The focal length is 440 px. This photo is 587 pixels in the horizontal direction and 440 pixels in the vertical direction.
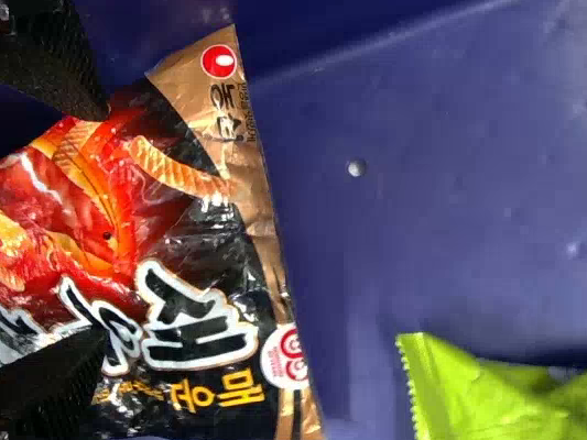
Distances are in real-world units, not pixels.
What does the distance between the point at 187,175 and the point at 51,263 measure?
0.231 feet

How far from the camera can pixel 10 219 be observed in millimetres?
177

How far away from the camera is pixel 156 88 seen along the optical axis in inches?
6.66

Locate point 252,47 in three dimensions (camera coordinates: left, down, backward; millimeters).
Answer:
(18, -76, -190)

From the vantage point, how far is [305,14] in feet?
0.58

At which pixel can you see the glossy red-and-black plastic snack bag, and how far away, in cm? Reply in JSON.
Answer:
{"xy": [158, 227], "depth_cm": 16.6}

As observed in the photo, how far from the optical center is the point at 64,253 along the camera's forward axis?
0.569ft

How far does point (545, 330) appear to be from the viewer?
17.7 centimetres

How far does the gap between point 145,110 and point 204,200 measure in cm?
4.3

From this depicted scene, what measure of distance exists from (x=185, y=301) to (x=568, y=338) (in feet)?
0.50

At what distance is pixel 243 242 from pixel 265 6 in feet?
0.30

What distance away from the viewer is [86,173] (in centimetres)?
17.2

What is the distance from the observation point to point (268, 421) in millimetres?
170

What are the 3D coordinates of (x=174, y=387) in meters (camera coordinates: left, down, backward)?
(0.048, 0.069, -0.174)

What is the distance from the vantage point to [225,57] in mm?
168
